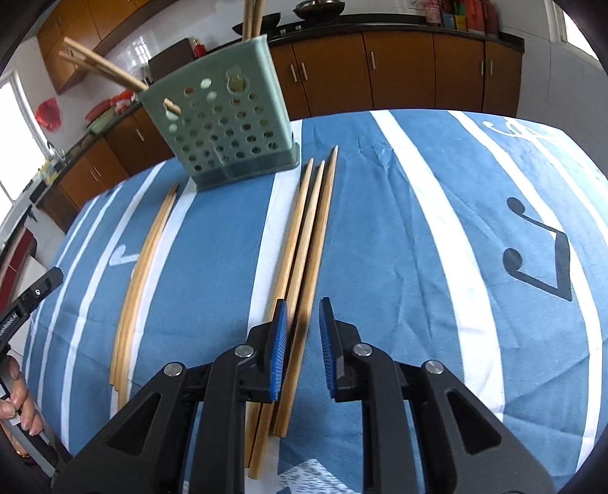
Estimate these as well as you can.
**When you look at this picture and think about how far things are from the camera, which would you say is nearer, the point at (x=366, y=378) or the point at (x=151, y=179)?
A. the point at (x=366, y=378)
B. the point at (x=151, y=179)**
A.

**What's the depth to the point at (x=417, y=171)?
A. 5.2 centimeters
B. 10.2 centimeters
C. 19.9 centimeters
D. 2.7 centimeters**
C.

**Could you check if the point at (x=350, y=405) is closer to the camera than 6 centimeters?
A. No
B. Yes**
A.

